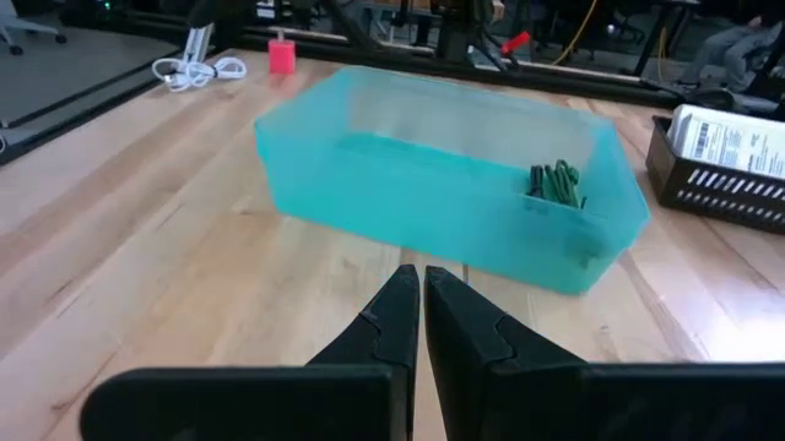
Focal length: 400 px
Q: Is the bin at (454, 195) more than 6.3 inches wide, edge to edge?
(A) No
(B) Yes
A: (B)
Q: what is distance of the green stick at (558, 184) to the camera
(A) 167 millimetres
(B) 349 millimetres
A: (B)
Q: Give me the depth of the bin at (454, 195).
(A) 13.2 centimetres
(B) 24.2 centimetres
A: (B)
